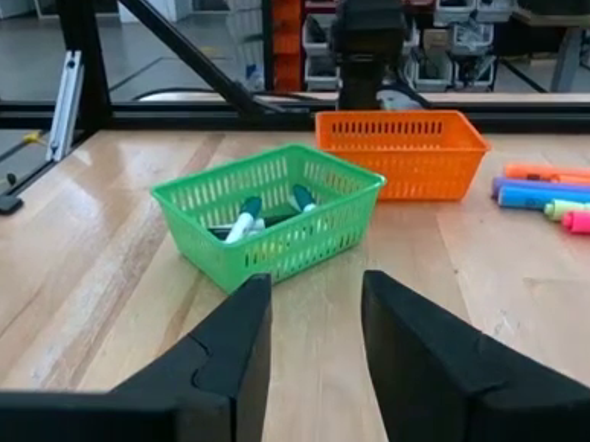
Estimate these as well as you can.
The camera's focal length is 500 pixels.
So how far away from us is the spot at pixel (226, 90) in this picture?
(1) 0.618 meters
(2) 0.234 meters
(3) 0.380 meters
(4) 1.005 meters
1

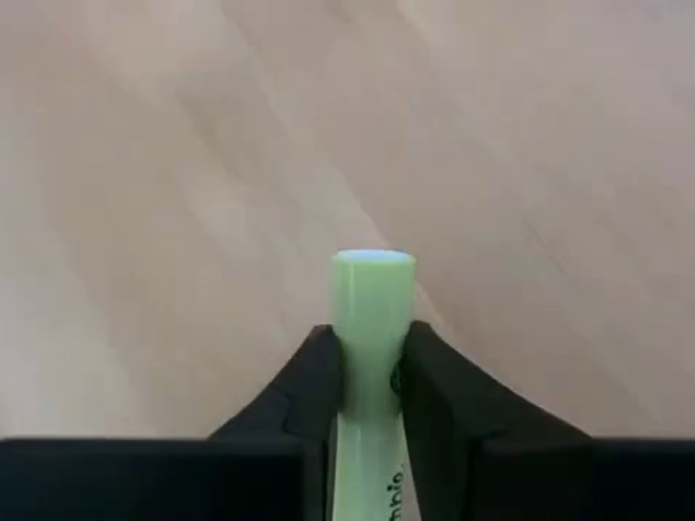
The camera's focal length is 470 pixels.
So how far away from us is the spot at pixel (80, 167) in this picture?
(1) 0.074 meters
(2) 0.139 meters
2

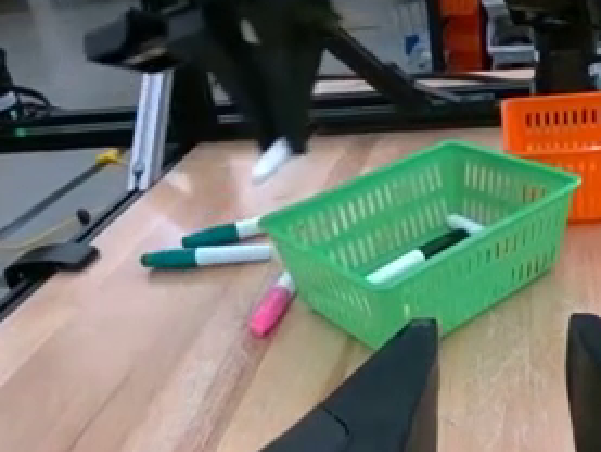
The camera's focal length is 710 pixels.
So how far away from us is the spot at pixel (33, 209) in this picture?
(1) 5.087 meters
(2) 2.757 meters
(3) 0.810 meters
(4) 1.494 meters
2

